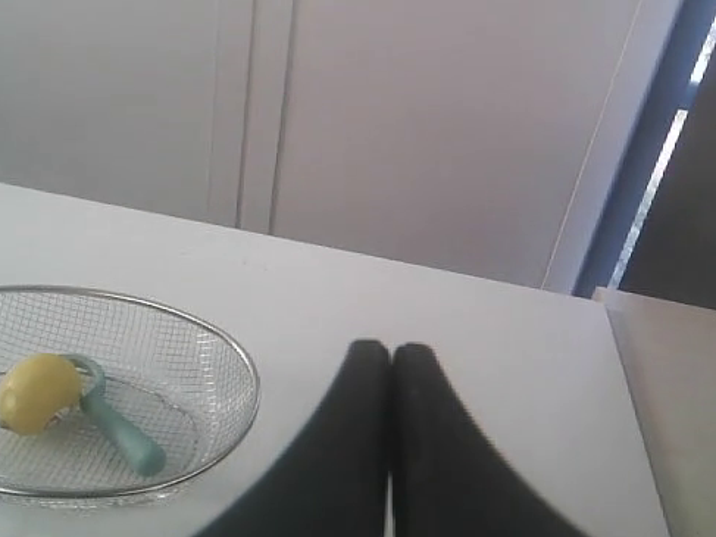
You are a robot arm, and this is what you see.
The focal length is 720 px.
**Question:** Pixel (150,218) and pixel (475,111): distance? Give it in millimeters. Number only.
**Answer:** 492

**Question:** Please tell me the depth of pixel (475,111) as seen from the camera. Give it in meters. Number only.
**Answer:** 1.07

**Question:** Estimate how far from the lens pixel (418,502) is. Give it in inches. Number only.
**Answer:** 3

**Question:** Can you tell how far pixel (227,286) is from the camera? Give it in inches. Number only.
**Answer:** 33

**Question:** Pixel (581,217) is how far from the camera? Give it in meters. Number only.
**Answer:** 1.12

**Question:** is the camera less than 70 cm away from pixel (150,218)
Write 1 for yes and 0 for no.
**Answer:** 0

